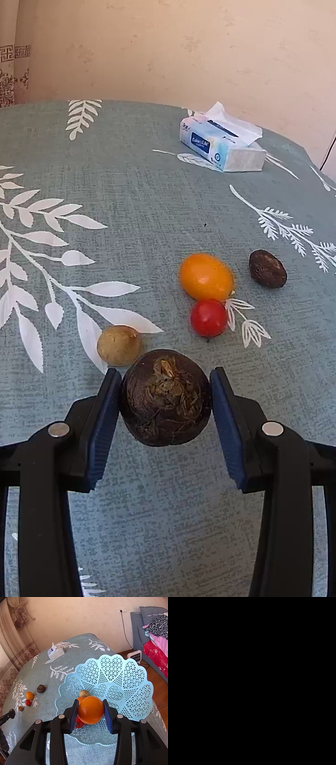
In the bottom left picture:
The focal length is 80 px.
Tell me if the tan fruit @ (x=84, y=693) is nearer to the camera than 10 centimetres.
no
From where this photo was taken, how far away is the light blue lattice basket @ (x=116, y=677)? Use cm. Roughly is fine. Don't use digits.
twenty centimetres
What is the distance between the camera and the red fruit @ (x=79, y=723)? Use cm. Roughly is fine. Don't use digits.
fourteen centimetres
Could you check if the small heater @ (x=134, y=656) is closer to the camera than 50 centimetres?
no
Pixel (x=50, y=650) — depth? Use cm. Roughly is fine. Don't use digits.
forty-seven centimetres
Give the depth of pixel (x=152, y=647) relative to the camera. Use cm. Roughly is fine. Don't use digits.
eighty centimetres
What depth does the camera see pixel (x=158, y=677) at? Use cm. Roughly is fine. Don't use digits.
eighty-four centimetres
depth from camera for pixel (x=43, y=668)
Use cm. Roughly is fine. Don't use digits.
forty-three centimetres
